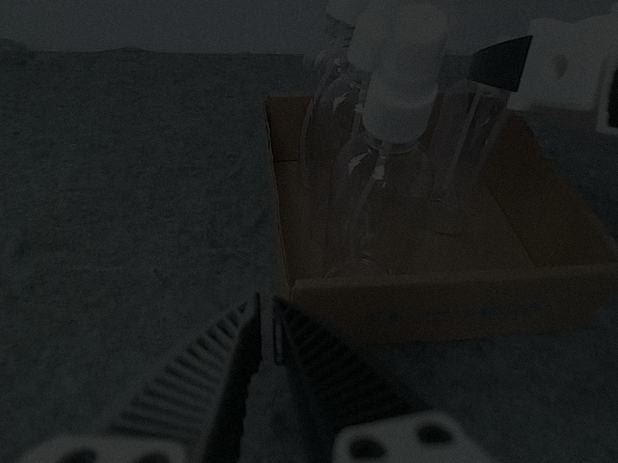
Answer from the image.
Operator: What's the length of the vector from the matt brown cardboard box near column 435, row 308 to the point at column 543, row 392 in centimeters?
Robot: Roughly 9.1 centimetres
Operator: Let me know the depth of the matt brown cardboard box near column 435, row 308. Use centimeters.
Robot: Roughly 23.5 centimetres
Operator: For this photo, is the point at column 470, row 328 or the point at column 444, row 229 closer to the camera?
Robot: The point at column 470, row 328
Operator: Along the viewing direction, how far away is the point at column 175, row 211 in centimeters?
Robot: Roughly 34.0 centimetres
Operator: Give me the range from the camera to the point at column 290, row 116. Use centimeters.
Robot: Roughly 35.0 centimetres
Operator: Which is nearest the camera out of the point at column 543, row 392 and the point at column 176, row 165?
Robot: The point at column 543, row 392
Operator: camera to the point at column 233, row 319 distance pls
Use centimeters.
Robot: Roughly 12.0 centimetres
